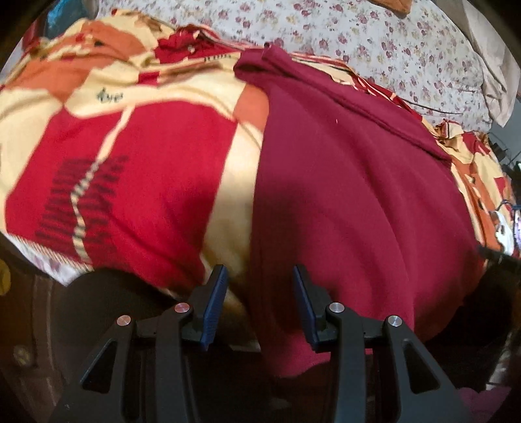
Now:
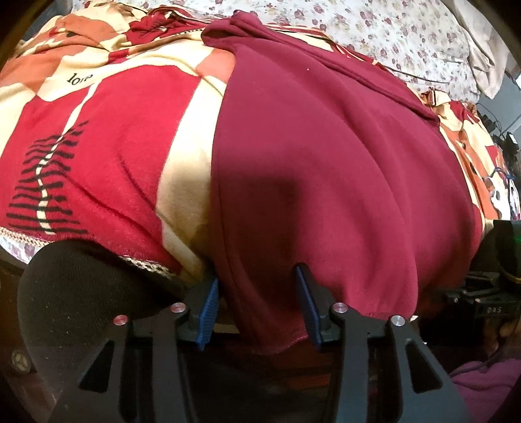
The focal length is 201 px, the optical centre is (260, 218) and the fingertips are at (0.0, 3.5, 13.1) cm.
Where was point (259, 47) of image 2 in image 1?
[290, 89]
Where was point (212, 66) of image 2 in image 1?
[247, 109]
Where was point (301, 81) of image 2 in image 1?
[329, 134]
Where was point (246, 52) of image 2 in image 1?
[279, 95]
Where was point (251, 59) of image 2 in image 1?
[284, 105]
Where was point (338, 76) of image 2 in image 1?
[360, 121]
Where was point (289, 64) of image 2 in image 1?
[318, 113]
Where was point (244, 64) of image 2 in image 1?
[277, 111]
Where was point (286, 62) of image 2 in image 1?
[315, 110]
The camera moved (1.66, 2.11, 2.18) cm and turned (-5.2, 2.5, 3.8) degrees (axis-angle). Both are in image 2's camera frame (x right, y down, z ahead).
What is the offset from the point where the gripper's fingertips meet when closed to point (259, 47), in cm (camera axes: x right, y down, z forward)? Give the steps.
Same point in image 1: (290, 89)
Lens distortion: too large to triangulate
Estimated depth ≈ 16.3 cm
Right of the camera ≈ -0.2 cm
Down from the camera ≈ -19.1 cm
Offset = (right, down, depth) - fingertips = (-0.2, -19.1, 16.3) - (0.0, 3.5, 13.1) = (-0.2, -22.6, 3.2) cm
Is that point where the fingertips would close? no
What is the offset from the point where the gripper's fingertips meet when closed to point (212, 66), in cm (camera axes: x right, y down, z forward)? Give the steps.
Same point in image 1: (247, 109)
Lens distortion: too large to triangulate
Estimated depth ≈ 14.4 cm
Right of the camera ≈ -4.5 cm
Down from the camera ≈ -14.2 cm
Offset = (right, down, depth) - fingertips = (-4.5, -14.2, 14.4) - (0.0, 3.5, 13.1) = (-4.5, -17.7, 1.3) cm
Is that point where the fingertips would close? no
